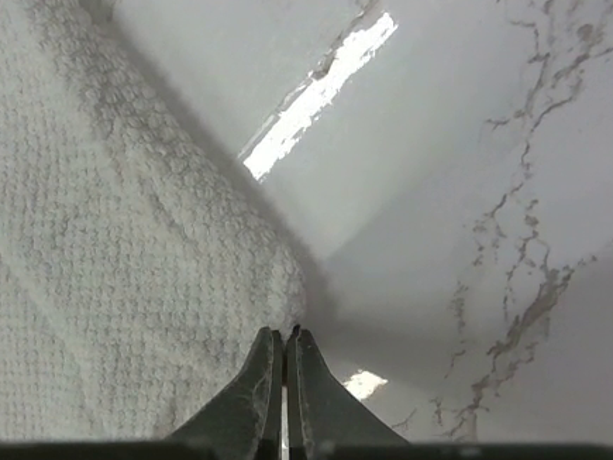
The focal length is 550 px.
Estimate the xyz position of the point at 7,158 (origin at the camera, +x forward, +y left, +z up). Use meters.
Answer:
(0.179, 0.098, 0.023)

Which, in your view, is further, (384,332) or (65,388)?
(65,388)

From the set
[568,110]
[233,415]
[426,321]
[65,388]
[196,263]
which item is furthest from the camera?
[65,388]

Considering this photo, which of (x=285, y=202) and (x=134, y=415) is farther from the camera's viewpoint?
(x=134, y=415)

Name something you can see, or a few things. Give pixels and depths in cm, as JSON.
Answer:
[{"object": "towel", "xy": [28, 210], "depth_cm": 18.0}]

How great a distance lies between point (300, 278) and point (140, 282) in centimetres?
5.3

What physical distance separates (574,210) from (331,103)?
0.197 feet

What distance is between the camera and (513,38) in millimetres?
117

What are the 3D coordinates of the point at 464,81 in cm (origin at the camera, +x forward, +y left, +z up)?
(12.3, -3.4, 3.2)

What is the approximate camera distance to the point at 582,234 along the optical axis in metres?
0.119

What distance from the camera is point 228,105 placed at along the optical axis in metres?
0.149

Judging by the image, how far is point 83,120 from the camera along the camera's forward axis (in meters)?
0.163

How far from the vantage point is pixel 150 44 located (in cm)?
15.5

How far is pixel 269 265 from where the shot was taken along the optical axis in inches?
5.94

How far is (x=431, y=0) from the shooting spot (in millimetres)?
122

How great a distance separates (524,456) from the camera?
33 mm

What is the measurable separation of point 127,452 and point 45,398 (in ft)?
0.621
